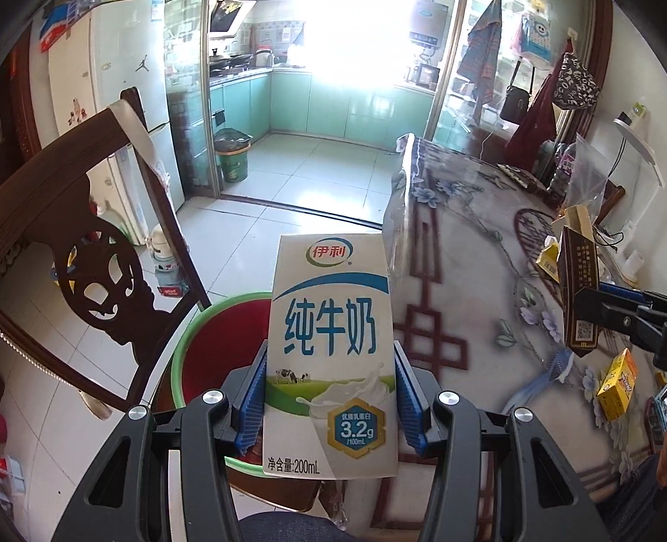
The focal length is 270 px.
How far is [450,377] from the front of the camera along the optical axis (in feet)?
0.741

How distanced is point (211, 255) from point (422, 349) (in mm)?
1313

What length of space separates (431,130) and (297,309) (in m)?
1.306

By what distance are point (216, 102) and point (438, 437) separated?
2184mm

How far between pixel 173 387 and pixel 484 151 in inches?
56.60

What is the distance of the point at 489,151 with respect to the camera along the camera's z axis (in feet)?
3.419

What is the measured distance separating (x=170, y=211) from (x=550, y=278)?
0.713 m

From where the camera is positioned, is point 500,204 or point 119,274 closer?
point 119,274

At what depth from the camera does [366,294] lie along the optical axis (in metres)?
0.112

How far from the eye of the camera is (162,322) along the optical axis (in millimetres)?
469

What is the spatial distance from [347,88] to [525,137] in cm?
186.3

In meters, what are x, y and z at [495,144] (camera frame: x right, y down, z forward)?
(0.786, -0.622, 1.006)

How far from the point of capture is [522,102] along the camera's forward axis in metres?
0.777

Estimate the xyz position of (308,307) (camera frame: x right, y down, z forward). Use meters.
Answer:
(-0.010, 0.015, 0.109)

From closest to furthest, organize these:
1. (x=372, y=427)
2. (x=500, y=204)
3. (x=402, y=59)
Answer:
(x=372, y=427)
(x=500, y=204)
(x=402, y=59)

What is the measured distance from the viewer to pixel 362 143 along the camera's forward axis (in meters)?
2.534

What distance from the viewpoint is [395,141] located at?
243.5cm

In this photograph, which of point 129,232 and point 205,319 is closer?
point 205,319

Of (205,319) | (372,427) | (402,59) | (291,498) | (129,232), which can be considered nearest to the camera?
(372,427)

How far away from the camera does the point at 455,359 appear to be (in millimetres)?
240

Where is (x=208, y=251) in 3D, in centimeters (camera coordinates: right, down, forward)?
(-68.0, -11.0, 133.3)

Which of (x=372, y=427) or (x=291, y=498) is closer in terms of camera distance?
(x=372, y=427)

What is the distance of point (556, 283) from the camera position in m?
0.347
